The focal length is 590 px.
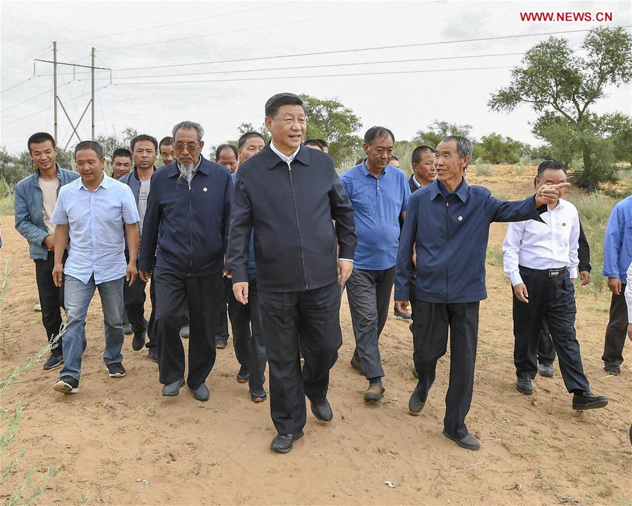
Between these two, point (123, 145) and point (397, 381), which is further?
point (123, 145)

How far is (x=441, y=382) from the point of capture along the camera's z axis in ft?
19.8

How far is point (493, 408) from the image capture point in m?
5.48

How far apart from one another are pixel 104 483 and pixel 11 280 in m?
8.29

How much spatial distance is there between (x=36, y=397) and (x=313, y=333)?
2695mm

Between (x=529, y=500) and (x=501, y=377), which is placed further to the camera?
(x=501, y=377)

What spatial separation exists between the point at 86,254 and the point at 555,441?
435 centimetres

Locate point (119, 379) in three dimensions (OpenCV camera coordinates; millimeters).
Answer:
(-1929, 1238, 5816)

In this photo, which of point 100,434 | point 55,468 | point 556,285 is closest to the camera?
point 55,468

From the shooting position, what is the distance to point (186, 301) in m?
5.25

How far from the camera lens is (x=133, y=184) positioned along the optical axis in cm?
670

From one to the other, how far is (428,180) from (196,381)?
3.60 m

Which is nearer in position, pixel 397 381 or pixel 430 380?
pixel 430 380

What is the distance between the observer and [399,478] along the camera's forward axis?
4211 mm

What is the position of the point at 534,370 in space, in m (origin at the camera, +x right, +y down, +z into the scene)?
(2.18, 1.17, 5.91)

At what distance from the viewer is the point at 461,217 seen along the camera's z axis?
4.52 metres

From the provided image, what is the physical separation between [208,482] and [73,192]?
291 cm

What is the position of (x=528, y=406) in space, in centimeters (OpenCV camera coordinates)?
(199, 144, 557)

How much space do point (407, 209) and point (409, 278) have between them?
0.56 m

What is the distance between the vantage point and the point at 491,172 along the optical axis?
26.5 meters

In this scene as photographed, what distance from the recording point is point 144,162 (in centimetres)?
661

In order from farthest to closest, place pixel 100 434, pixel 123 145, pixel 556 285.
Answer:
pixel 123 145 > pixel 556 285 > pixel 100 434

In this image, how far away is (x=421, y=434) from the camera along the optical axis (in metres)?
4.85
